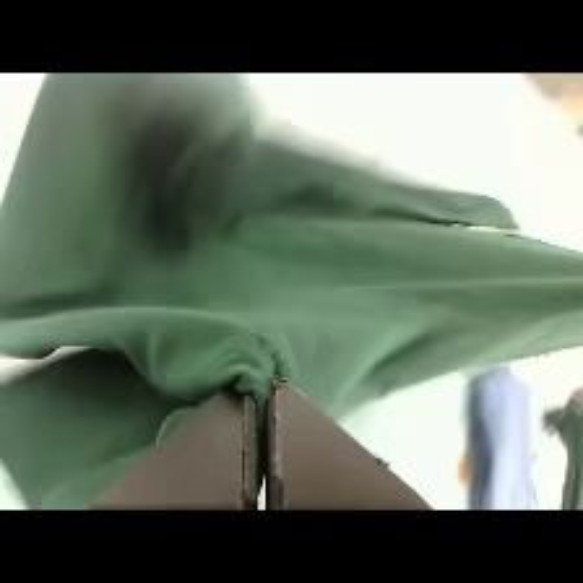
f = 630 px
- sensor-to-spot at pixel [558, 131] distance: 96cm
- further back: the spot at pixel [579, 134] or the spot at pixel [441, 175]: the spot at pixel [579, 134]
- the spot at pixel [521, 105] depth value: 86cm
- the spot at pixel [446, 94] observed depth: 70cm
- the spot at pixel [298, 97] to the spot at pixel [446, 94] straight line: 26cm
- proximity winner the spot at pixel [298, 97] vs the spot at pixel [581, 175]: the spot at pixel [298, 97]
